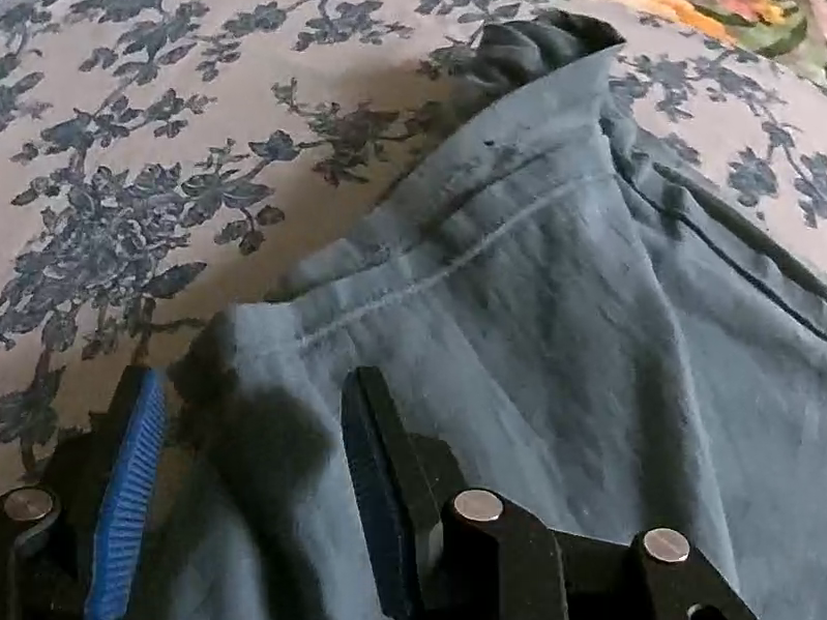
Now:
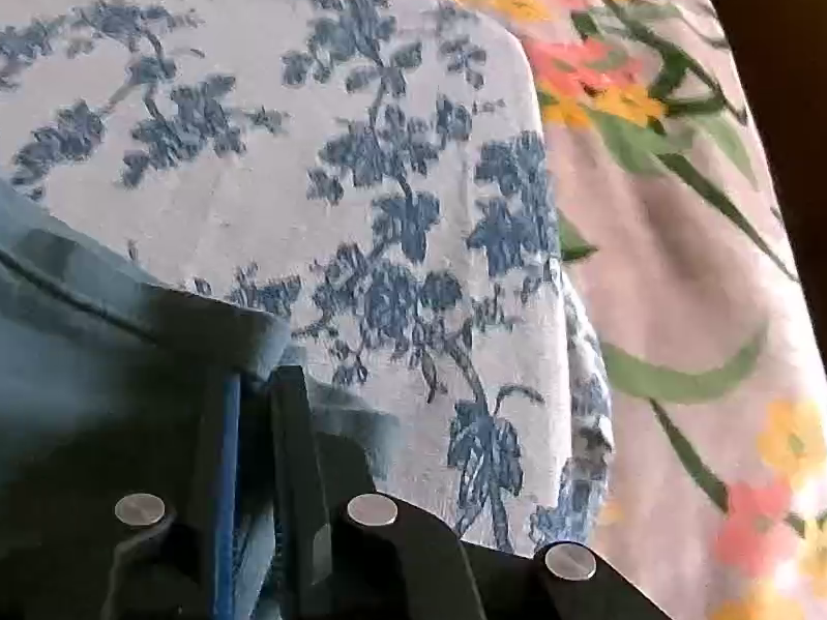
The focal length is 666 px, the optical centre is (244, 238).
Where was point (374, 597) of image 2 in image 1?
on the gripper
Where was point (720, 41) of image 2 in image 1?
out of view
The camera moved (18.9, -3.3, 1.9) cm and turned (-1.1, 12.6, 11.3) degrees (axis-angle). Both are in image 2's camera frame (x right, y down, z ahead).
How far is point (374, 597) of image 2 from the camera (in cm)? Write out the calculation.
In image 1: it moves with the camera, so can't triangulate
Depth by eye ≈ 6.7 cm
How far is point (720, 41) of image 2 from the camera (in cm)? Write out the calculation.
In image 1: out of view, so can't triangulate
Depth by eye ≈ 73.2 cm
